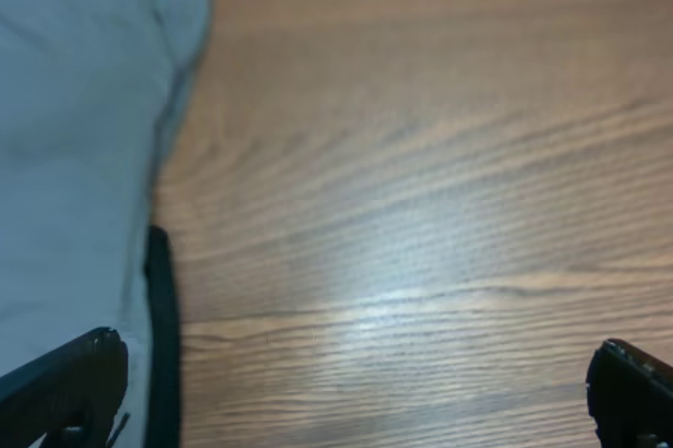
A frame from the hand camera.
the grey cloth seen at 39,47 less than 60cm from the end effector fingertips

Yes

